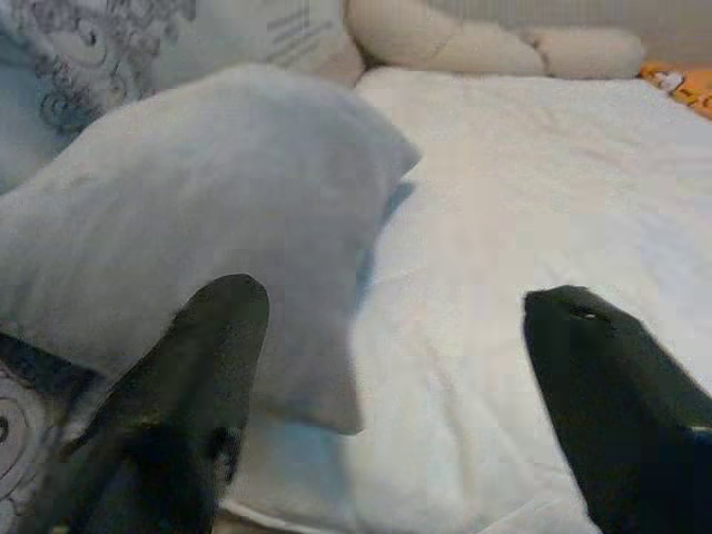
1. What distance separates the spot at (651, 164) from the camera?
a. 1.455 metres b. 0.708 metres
b
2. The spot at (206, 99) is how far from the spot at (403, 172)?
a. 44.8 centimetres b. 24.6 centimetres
b
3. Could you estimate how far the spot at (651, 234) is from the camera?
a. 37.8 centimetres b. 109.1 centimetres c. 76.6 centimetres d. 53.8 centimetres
d
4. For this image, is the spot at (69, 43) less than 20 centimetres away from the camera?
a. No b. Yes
a
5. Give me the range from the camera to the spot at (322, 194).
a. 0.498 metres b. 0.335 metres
b
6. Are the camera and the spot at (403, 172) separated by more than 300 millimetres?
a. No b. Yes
b
